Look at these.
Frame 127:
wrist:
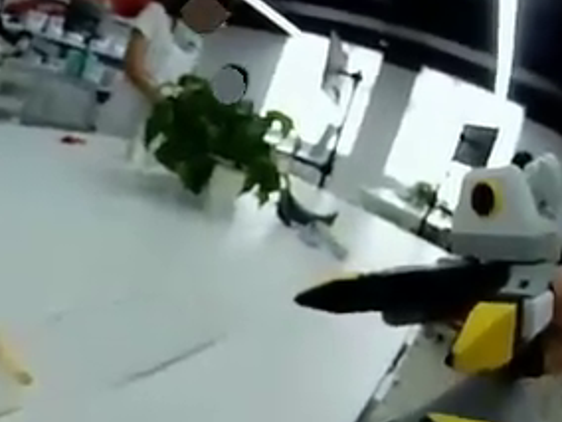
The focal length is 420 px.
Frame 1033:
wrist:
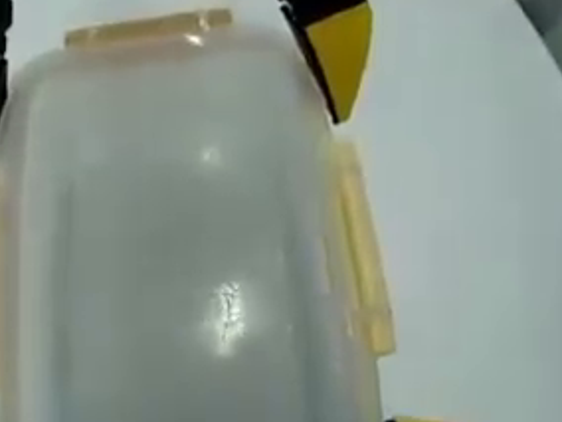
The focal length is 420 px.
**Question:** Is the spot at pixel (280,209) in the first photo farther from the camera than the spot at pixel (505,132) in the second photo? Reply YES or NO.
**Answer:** YES

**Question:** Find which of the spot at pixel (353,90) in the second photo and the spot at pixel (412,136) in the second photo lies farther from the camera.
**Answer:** The spot at pixel (412,136) in the second photo

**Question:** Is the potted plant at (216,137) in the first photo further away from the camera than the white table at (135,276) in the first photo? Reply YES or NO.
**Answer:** YES

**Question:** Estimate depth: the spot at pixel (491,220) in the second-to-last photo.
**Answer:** 10.4in

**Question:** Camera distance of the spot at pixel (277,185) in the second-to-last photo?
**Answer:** 37.8in

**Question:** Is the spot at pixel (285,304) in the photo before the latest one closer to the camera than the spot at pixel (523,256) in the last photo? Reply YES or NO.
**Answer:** NO

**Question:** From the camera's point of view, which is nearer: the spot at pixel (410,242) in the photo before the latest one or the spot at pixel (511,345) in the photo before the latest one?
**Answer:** The spot at pixel (511,345) in the photo before the latest one

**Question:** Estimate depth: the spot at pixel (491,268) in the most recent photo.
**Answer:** 7.8in

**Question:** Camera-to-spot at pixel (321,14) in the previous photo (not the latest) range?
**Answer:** 208.0in

